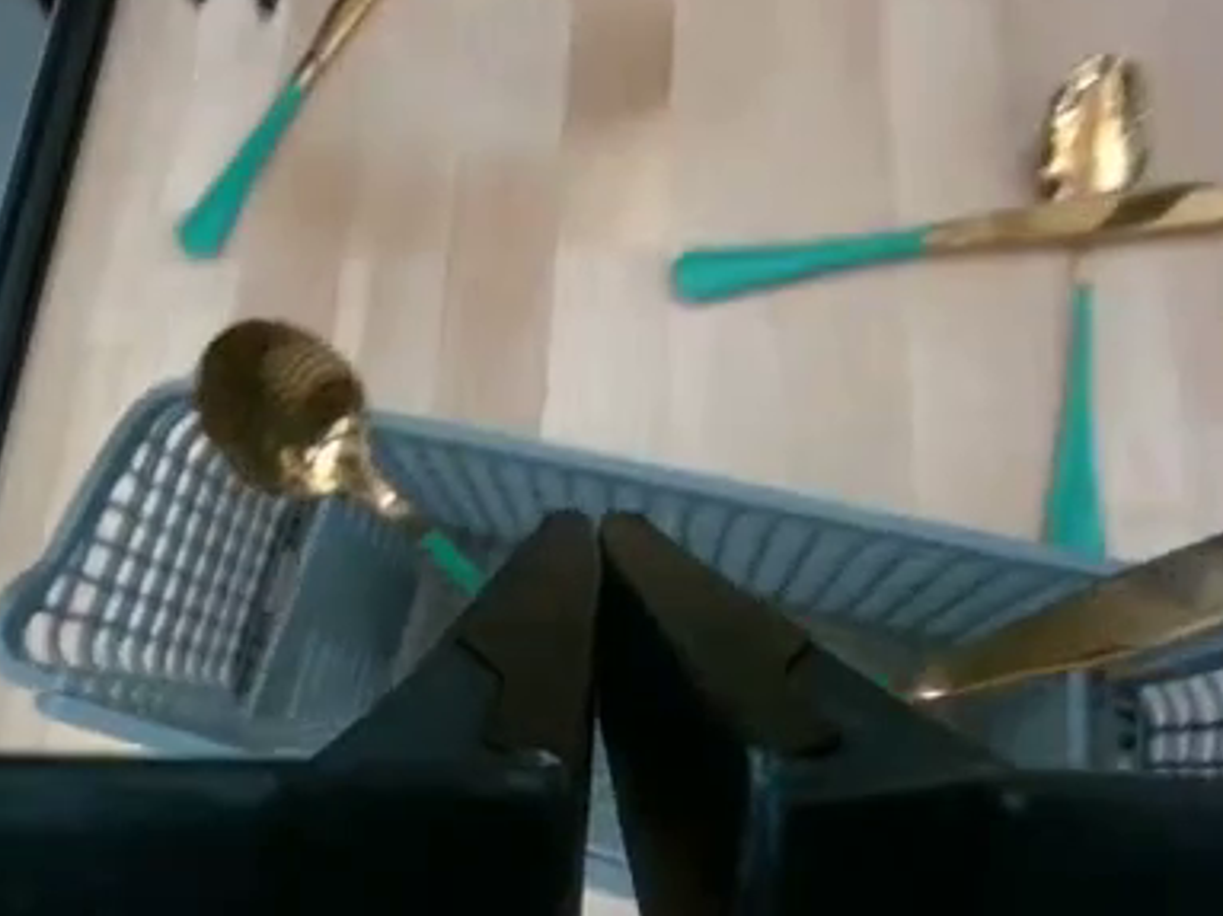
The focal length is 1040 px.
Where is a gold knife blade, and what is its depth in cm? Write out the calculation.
Position in the image: (1189, 592)
Opposite edges: (1175, 554), (1204, 628)
Apparent span = √((1204 − 1175)² + (628 − 554)²) = 79 px
Actual span ≈ 1.8 cm
Distance = focal length × actual span / apparent span = 1040 × 1.8 / 79 = 23.7 cm
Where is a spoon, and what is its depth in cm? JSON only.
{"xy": [279, 387], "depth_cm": 25.0}
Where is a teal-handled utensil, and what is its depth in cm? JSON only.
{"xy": [209, 225], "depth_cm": 48.7}
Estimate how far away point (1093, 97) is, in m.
0.40
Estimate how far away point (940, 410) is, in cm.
39.4
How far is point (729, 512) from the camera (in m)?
0.27
